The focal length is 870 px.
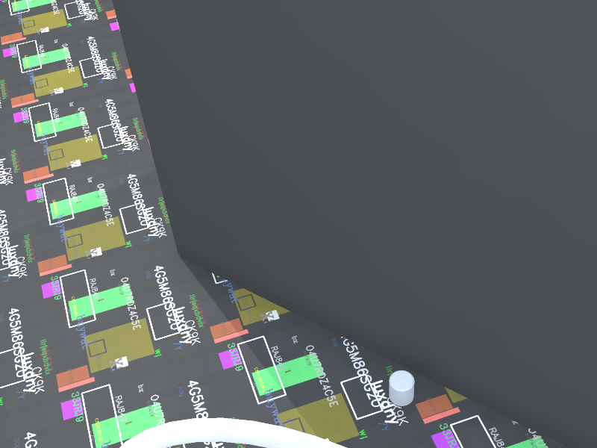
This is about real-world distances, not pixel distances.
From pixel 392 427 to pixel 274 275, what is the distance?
186 millimetres

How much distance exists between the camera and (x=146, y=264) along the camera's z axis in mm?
942

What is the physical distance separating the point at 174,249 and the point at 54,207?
167 mm

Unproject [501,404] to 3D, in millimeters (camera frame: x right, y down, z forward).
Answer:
(181, 161, 776)

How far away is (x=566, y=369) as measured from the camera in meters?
0.69

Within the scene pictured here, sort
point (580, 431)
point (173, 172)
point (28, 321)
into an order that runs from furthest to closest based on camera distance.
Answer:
point (28, 321) → point (173, 172) → point (580, 431)

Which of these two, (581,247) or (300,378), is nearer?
(581,247)

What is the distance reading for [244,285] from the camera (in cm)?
90.4

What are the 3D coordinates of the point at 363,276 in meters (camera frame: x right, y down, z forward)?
(0.058, 0.047, 0.768)

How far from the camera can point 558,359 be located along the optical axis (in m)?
0.69

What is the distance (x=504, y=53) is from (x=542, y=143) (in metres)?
0.07

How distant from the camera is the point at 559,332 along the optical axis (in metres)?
0.67

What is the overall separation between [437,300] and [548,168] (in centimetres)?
19.8

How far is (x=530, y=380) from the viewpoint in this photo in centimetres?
72.7

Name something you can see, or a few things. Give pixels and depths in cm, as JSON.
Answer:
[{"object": "cylinder", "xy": [401, 387], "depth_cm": 78.1}]

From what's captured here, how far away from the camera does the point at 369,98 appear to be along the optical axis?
617mm

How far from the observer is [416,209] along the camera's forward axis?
26.25 inches

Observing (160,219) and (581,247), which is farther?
(160,219)
